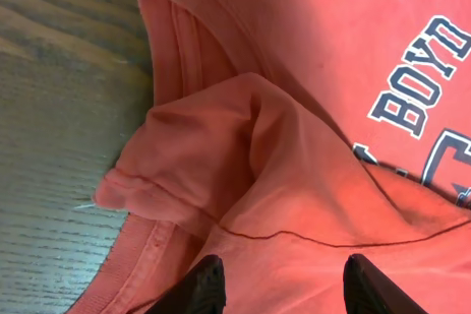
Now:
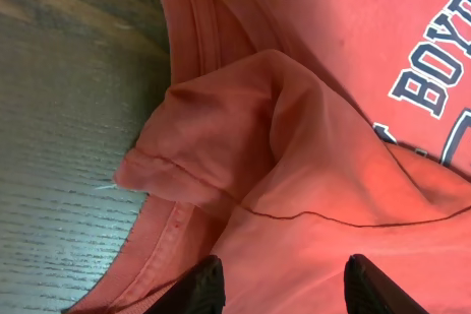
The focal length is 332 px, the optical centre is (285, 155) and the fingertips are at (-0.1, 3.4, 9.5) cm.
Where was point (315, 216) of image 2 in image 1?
[292, 236]
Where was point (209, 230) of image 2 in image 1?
[187, 249]
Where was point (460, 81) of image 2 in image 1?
[439, 102]
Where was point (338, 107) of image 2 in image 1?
[314, 128]
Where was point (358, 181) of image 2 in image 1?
[335, 201]
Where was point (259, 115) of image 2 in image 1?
[239, 135]
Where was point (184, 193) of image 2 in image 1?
[164, 212]
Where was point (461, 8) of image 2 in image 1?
[437, 33]
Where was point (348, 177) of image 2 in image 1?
[324, 197]
